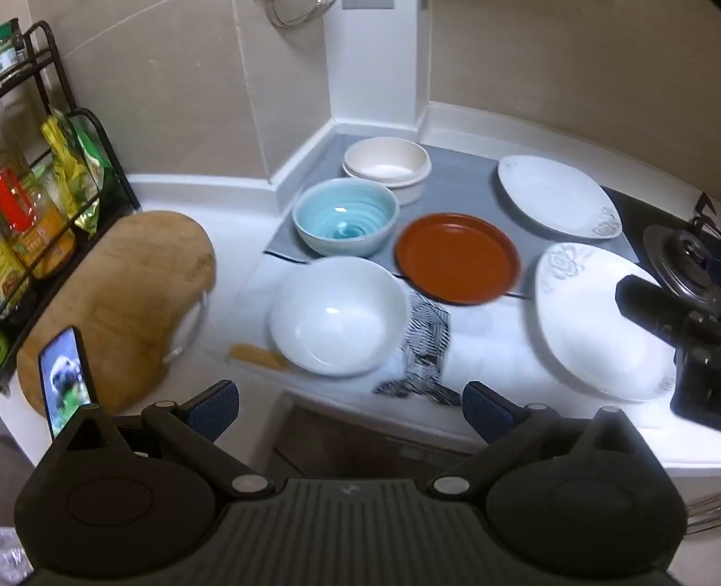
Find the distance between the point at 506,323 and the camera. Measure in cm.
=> 34.2 cm
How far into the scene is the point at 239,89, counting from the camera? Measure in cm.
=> 34.7 cm
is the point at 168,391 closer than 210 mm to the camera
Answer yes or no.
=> no
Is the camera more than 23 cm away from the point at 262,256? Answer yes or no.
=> yes
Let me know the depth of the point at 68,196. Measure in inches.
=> 15.9 in
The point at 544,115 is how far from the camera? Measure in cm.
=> 57.7 cm
